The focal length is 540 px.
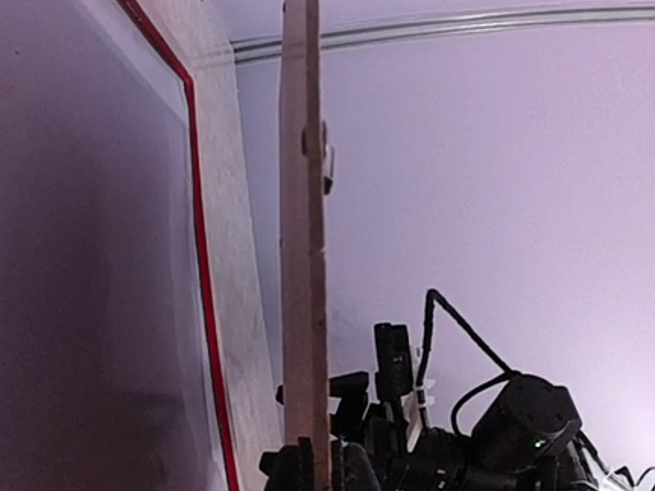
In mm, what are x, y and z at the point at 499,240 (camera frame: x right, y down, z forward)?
(274, -5, 830)

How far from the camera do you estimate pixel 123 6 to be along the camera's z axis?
31.7cm

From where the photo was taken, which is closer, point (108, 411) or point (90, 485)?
point (90, 485)

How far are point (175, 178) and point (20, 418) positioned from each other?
0.909 ft

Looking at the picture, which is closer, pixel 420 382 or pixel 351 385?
pixel 420 382

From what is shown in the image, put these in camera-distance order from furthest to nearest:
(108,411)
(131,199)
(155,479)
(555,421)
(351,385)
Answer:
1. (351,385)
2. (555,421)
3. (131,199)
4. (155,479)
5. (108,411)

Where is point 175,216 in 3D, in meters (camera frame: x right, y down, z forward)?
(-0.118, -0.022, 0.407)

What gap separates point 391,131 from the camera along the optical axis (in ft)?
2.775

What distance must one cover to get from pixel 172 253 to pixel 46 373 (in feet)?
0.657

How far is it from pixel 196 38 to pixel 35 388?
17.92 inches

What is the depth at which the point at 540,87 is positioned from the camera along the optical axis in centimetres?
84.2

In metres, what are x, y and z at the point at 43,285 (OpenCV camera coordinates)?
(-0.117, 0.018, 0.201)

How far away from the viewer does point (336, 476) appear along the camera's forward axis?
3.20 inches

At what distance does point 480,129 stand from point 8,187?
77.7cm

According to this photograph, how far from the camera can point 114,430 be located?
24.6cm

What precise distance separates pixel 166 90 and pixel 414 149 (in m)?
0.509

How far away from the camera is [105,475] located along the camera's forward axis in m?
0.226

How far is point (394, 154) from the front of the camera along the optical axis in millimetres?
843

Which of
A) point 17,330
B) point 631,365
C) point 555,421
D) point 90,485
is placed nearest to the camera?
point 17,330

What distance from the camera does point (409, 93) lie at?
849 millimetres

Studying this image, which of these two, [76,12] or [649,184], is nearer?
[76,12]

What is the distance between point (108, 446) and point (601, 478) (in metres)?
0.443

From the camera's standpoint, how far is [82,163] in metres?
0.253
